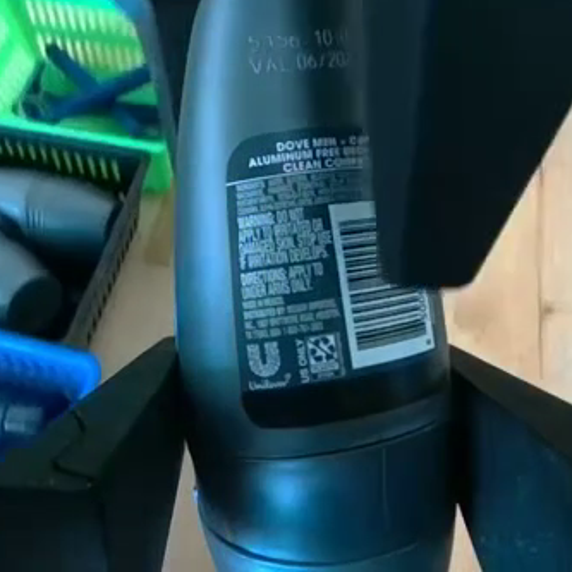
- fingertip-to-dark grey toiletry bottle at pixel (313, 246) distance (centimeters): 3.8
